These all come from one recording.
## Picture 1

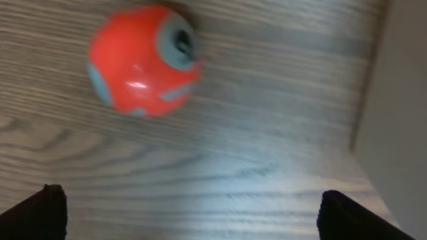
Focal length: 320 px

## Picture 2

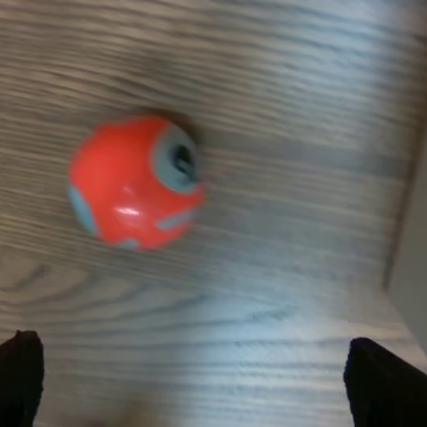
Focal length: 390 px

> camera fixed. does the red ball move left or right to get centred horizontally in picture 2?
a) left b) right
b
